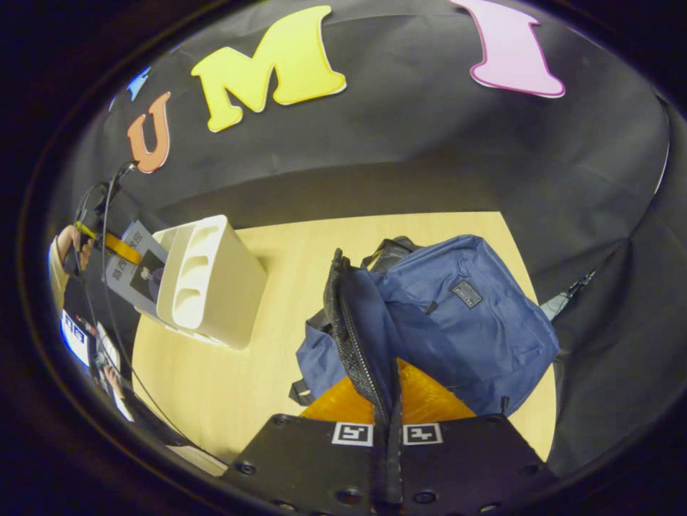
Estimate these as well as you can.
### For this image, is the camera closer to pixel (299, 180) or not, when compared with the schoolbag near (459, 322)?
Nope

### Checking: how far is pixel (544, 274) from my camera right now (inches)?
Approximately 19 inches

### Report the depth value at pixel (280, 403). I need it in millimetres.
Approximately 345 millimetres

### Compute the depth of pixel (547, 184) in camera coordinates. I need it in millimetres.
Approximately 336 millimetres

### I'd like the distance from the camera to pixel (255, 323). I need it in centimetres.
Approximately 47 centimetres

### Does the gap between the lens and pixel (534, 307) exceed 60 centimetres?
Nope

